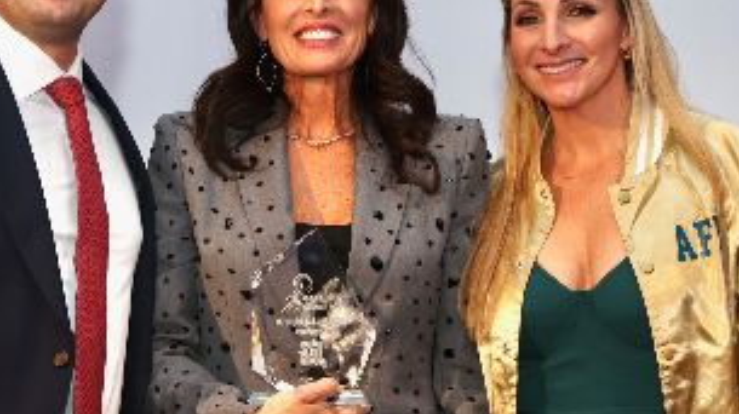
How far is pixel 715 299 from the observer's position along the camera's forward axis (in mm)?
2714

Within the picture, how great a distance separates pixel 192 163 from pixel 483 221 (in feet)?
1.54

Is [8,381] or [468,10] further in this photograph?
[468,10]

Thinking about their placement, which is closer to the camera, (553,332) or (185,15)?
(553,332)

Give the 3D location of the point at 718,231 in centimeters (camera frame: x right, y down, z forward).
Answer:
(54, 4, 276)

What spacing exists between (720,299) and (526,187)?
0.36 metres

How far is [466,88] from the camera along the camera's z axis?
3744 mm

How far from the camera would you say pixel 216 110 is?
9.10 ft

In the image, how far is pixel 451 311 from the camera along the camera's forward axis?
8.88 feet

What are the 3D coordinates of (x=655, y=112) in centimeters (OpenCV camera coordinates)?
(45, -15, 285)

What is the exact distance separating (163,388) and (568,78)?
2.65 feet

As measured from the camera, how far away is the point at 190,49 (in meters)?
3.83

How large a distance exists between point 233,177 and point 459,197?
35 centimetres

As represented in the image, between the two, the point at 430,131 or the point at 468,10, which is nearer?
the point at 430,131

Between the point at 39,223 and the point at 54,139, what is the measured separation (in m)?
0.19

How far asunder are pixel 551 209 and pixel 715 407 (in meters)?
0.40

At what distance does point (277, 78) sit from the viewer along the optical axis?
9.37 feet

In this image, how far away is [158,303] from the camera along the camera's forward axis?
104 inches

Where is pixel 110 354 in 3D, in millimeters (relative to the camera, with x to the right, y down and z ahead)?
(-383, 219, 2619)

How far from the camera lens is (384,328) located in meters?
2.62

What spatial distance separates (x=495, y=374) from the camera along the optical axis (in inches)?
106
